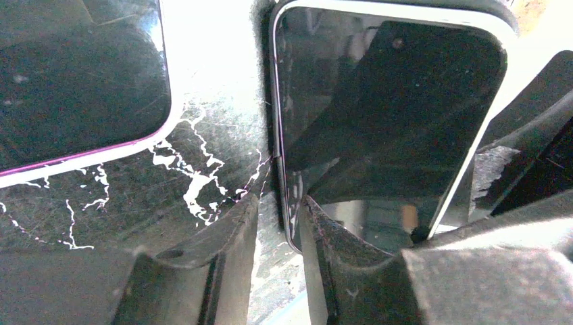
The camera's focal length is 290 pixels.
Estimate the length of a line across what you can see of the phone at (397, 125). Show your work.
Actual size ≈ 8.0 cm
Edges: (274, 125), (486, 126)
Size in the image = √((486 - 274)² + (126 - 125)²) = 212 px
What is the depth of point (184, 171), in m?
0.12
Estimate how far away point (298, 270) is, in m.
0.24
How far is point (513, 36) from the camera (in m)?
0.08
